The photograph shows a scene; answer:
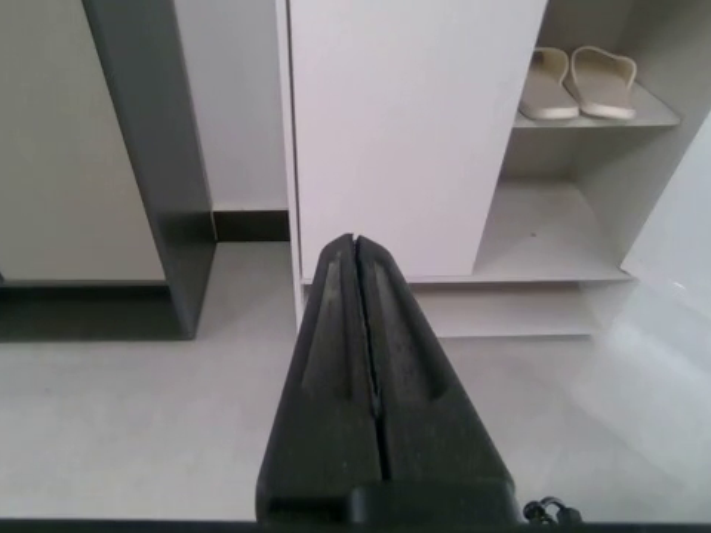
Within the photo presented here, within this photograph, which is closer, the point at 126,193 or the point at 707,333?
the point at 126,193

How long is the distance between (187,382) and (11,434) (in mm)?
276

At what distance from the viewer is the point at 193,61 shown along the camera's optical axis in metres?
0.826

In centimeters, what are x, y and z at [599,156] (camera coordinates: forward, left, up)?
(91.6, -43.0, 19.6)

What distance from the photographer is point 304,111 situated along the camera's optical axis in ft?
1.904

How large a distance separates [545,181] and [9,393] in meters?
1.043

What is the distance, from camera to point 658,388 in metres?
0.856

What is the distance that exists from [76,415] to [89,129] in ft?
1.520

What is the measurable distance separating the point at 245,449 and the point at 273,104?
593mm

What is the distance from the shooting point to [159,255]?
0.716 m

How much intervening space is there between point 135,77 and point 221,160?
1.199ft

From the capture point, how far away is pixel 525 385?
844 mm

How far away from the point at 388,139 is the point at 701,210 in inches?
17.30

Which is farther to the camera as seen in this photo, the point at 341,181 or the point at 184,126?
the point at 184,126

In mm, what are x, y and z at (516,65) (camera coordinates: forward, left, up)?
(571, -178, 225)

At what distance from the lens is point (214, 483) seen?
686 millimetres

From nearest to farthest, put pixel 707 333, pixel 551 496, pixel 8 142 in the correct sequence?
pixel 8 142 → pixel 551 496 → pixel 707 333

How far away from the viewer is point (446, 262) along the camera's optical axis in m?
0.777

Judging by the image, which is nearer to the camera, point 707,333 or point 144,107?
point 144,107

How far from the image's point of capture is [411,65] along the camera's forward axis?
55.9 cm

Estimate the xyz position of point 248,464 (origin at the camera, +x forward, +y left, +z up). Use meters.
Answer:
(0.707, 0.160, -0.291)

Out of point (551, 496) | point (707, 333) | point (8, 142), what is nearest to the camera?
point (8, 142)

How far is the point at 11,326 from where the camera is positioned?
0.842 m
